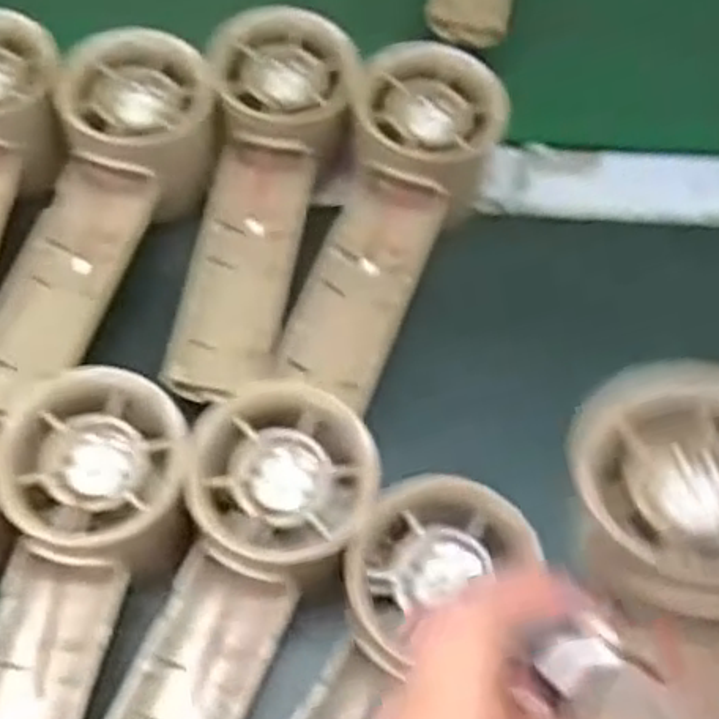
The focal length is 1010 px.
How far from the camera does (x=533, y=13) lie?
2.186 ft

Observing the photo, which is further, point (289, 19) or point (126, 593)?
point (289, 19)

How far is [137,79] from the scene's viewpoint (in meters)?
0.384

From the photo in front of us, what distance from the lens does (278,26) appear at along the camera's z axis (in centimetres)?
38.9

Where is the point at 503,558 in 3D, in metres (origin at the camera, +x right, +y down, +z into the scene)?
(0.043, 0.059, 0.307)

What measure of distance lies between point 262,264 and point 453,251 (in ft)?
1.015

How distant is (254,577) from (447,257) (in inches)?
15.43

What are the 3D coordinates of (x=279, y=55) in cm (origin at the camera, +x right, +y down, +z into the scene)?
(-3.2, -12.1, 39.4)

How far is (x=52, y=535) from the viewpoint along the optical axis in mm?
299

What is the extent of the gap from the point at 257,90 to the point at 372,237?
0.238 ft

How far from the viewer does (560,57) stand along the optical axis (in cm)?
66.1

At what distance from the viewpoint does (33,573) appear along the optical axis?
1.016ft

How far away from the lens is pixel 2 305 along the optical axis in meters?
0.358

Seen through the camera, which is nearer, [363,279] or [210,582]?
[210,582]

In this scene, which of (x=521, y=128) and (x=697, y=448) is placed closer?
(x=697, y=448)

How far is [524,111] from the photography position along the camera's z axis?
2.242ft

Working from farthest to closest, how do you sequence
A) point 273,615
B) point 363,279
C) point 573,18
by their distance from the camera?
1. point 573,18
2. point 363,279
3. point 273,615

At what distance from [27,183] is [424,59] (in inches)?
6.34

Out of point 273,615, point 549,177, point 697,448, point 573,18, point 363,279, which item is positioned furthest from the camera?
point 573,18

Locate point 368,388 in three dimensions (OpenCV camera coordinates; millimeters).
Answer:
(3, 10, 349)

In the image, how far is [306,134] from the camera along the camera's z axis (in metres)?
0.384

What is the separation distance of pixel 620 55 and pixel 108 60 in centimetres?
37.2

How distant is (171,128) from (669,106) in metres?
0.360
